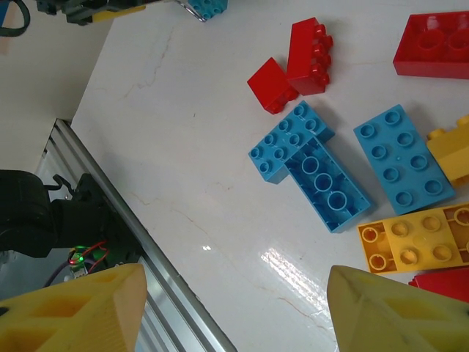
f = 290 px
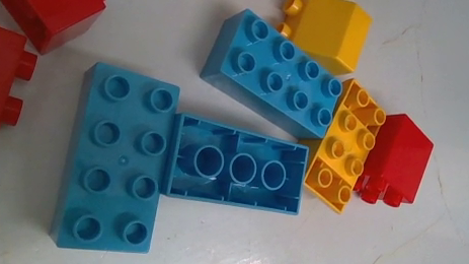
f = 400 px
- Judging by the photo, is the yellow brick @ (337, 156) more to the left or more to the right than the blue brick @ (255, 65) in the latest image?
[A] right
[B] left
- [A] right
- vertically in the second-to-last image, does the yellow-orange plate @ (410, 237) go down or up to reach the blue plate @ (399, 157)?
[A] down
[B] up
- [B] up
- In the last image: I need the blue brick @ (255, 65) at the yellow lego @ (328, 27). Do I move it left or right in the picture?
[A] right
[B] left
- [A] right
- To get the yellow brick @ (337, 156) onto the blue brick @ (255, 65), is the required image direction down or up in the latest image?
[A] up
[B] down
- [A] up
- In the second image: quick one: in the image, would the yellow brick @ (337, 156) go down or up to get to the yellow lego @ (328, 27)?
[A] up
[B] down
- [A] up
